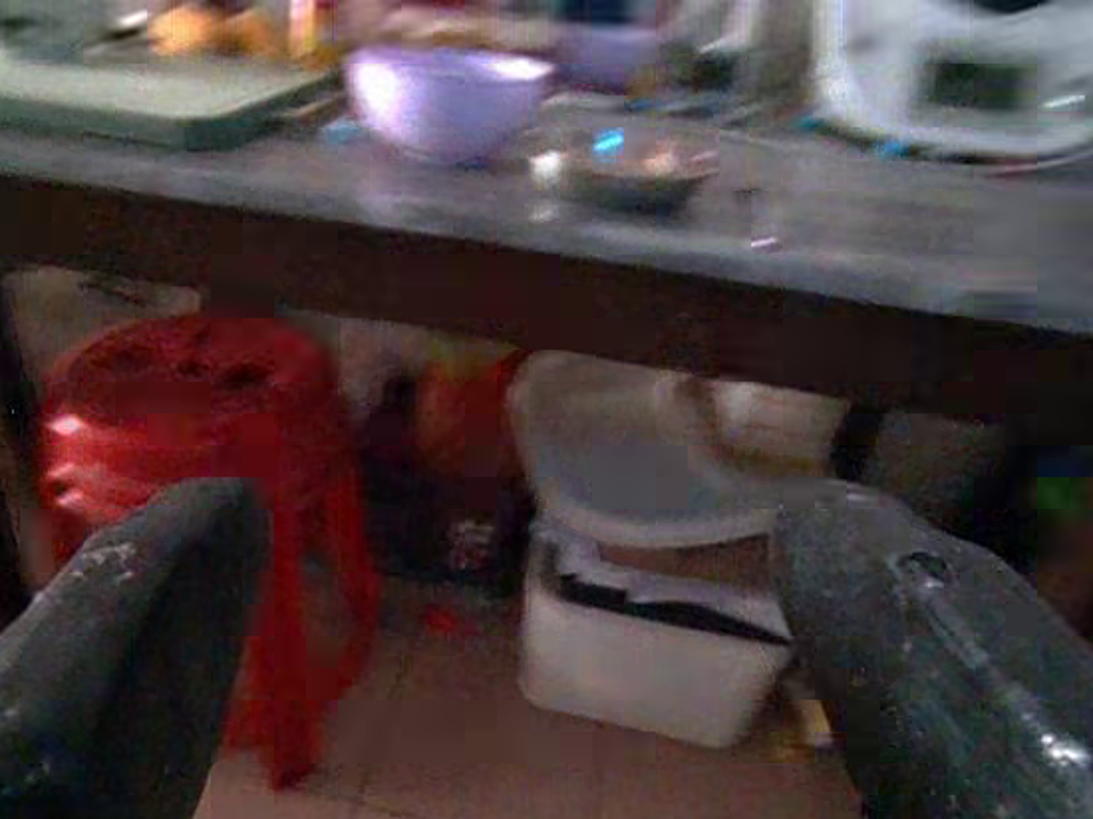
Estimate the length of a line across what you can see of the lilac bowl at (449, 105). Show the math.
Physical span ≈ 12.6 cm
Endpoints: (352, 100), (535, 111)
Apparent span = √((535 - 352)² + (111 - 100)²) = 183 px
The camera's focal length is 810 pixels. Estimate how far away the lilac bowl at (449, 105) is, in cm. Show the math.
Depth = focal length · physical span / apparent span = 810 · 12.6 / 183 = 55.8 cm
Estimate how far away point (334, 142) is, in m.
0.61
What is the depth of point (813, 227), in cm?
52.9
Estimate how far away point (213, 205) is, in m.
0.51
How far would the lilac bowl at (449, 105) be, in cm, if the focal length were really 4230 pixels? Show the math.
Depth = focal length · physical span / apparent span = 4230 · 12.6 / 183 = 291.2 cm
